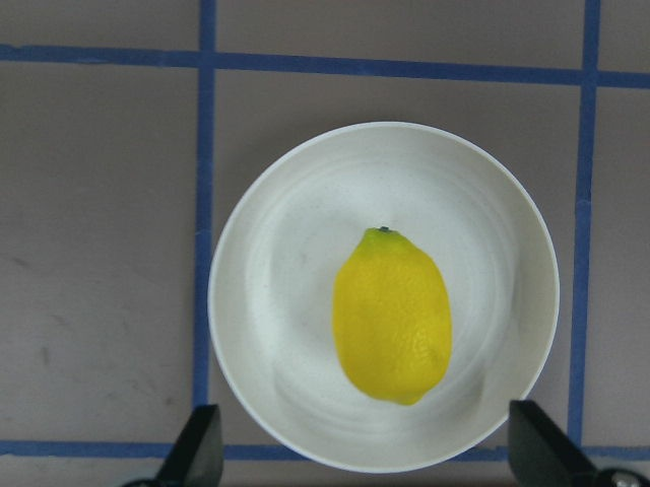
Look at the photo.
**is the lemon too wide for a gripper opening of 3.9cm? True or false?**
true

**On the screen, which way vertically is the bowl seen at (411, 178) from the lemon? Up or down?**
up

